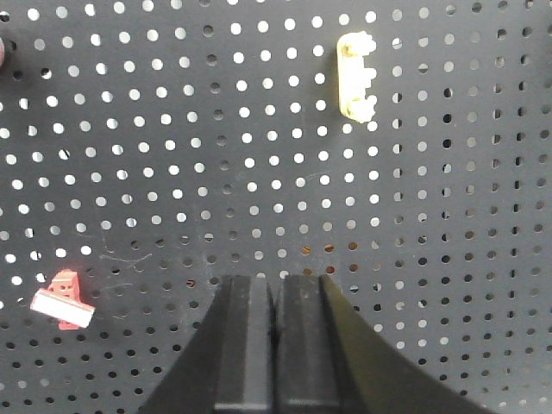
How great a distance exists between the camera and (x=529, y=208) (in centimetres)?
28.8

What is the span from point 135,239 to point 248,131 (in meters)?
0.103

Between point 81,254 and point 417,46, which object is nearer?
point 417,46

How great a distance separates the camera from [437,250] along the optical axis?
292 mm

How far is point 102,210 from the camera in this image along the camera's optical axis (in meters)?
0.273

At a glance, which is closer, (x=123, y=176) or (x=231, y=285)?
(x=231, y=285)

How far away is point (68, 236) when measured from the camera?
27.6cm

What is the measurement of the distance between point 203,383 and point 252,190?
0.678 feet

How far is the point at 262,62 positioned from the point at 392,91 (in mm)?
81

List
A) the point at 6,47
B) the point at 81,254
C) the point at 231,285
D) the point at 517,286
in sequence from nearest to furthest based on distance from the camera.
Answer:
1. the point at 231,285
2. the point at 6,47
3. the point at 81,254
4. the point at 517,286

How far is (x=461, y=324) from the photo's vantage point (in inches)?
12.15

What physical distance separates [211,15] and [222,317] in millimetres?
203

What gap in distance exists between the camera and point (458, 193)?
283 millimetres

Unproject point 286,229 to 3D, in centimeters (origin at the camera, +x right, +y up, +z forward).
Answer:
(0.7, -2.5, 28.3)

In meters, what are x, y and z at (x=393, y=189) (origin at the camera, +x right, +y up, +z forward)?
(0.077, 0.002, 0.280)

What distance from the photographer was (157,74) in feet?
0.830

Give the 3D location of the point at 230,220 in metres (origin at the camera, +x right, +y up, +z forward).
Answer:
(-0.030, -0.018, 0.279)

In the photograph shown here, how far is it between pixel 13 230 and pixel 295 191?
181 mm

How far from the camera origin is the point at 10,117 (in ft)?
0.834

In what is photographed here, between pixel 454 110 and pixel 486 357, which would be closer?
pixel 454 110

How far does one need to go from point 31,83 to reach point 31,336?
0.170m

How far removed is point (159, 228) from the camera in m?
0.278

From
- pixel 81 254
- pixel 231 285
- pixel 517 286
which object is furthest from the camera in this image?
pixel 517 286
